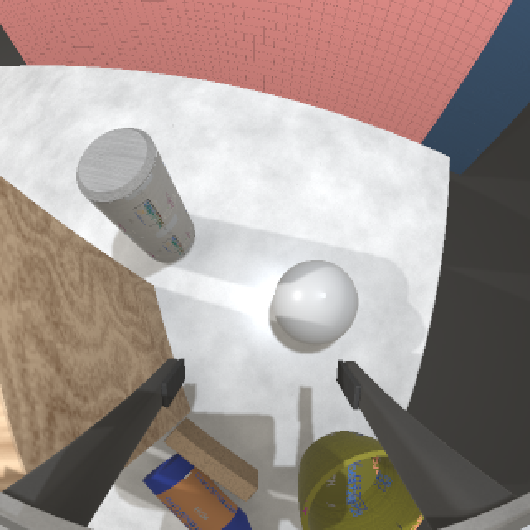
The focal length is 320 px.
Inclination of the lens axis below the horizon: 75°
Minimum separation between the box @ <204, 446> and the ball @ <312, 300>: 11.0 cm
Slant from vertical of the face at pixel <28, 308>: 0°
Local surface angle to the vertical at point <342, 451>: 3°
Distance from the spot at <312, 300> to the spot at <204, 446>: 14.0 cm
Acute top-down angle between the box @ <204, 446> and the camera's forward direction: 56°
